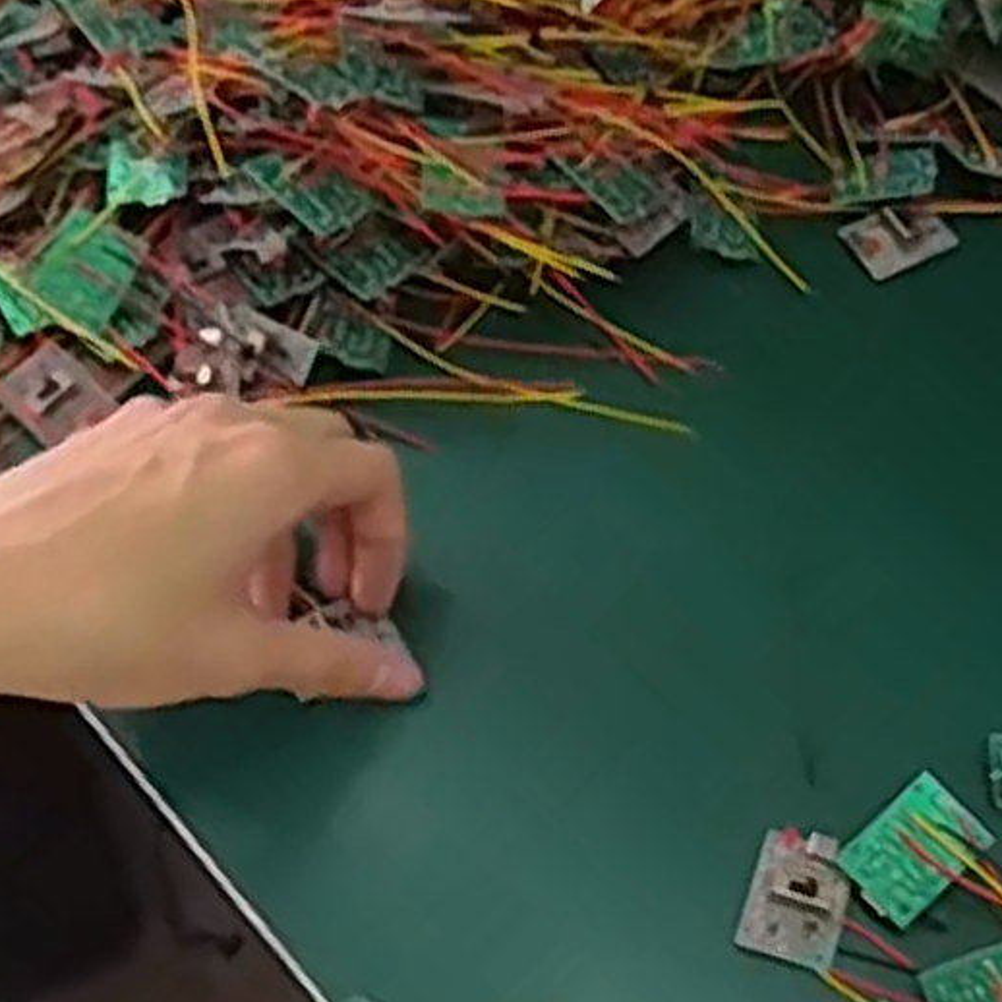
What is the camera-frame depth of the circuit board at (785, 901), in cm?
41.2
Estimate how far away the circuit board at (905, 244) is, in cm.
54.1
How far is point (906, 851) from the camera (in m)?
0.412
